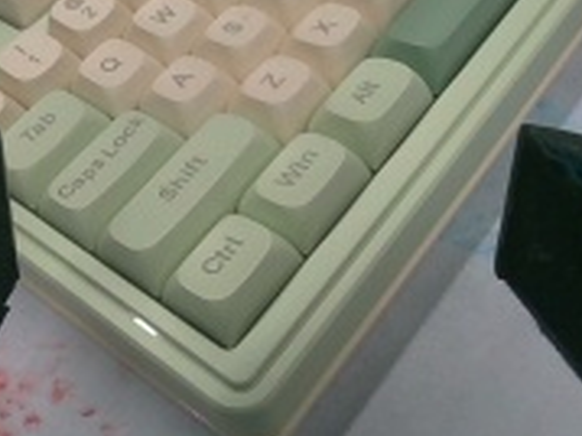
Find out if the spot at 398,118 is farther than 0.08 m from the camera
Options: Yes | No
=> Yes
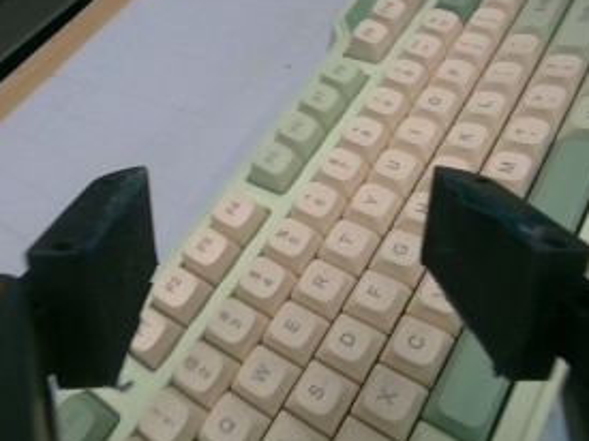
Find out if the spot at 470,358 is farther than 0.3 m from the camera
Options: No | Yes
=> No
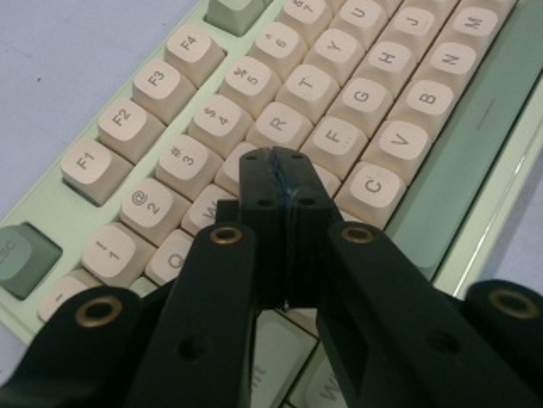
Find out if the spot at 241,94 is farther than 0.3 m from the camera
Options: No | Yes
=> No
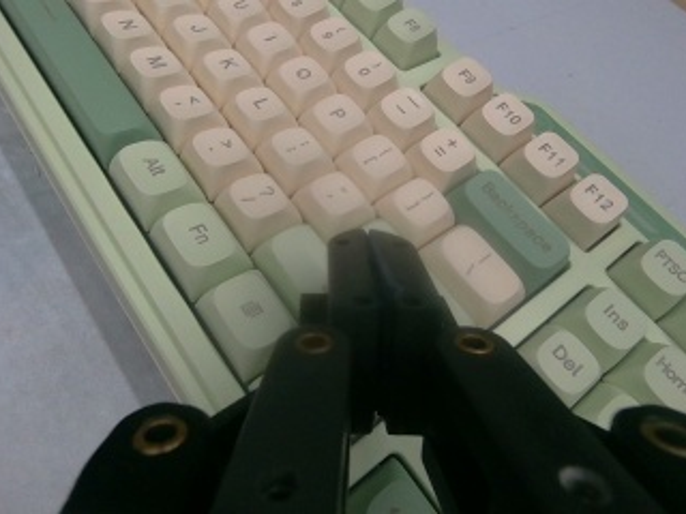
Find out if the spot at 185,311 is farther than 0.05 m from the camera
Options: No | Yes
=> Yes
